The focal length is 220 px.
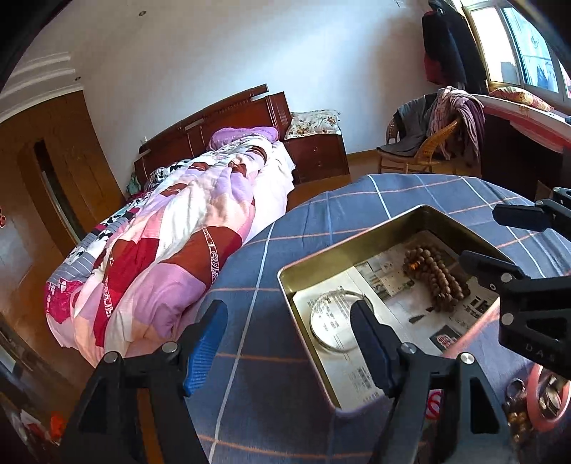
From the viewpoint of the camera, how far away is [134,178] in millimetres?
2311

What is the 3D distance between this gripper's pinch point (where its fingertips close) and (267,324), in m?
0.10

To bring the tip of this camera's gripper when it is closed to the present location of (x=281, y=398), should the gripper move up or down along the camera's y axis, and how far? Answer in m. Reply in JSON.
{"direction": "down", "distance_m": 0.089}

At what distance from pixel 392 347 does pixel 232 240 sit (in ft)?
1.78

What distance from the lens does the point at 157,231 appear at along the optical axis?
64.8 cm

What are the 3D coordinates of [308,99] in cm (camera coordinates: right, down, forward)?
(20.5, -149.1, 186.5)

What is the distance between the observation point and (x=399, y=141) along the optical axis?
1124mm

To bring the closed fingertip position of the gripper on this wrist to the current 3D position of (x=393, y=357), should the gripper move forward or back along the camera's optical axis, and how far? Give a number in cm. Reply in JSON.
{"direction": "back", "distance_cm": 6.4}

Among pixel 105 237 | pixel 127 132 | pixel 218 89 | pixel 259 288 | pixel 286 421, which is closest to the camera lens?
pixel 286 421

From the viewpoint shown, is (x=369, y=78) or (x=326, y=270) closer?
(x=326, y=270)

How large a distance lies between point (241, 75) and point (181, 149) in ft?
3.42

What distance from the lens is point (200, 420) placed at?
13.5cm

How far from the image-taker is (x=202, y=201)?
2.365 feet

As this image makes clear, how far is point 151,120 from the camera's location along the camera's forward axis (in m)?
2.02

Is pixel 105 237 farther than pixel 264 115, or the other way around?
pixel 264 115

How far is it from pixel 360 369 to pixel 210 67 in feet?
8.75

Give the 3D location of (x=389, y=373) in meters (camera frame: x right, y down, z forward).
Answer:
(0.036, 0.045, 0.062)

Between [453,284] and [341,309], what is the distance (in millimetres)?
114

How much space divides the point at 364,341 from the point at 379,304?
0.12m

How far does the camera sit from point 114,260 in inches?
22.78

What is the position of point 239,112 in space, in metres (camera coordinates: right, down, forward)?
(-0.474, -1.317, 1.847)

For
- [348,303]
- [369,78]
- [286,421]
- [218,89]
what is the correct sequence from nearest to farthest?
[286,421]
[348,303]
[369,78]
[218,89]

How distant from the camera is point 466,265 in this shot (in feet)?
0.37

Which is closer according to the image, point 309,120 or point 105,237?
point 105,237

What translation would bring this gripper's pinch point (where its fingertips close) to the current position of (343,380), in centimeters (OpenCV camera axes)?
(4.5, 7.3, 1.8)

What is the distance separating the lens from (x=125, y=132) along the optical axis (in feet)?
6.82

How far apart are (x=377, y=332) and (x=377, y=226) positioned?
0.524 feet
